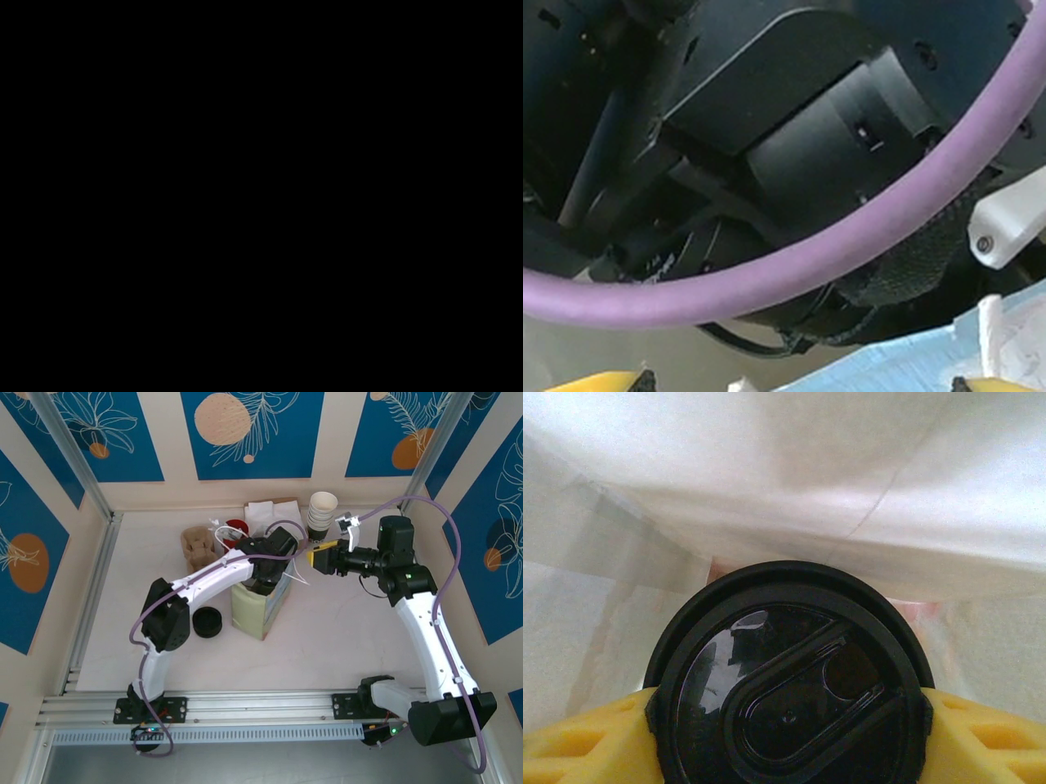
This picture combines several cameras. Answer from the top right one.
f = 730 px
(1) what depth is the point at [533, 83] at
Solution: 16.2 cm
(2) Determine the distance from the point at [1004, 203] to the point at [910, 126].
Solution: 9.2 cm
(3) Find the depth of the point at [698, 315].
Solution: 11.5 cm
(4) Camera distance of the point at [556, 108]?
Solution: 16.6 cm
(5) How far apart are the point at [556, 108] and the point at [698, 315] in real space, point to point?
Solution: 7.5 cm
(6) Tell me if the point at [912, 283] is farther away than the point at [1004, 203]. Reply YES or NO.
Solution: NO
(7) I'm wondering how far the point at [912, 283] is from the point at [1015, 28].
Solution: 6.7 cm
